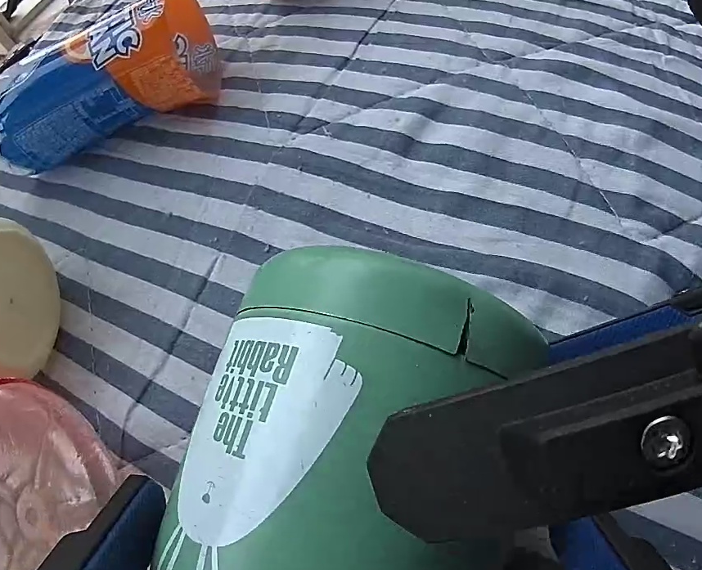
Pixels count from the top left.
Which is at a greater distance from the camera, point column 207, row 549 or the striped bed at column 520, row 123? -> striped bed at column 520, row 123
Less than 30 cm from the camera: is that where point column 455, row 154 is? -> Yes.
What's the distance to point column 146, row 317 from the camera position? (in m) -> 0.187
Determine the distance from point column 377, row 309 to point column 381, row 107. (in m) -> 0.143
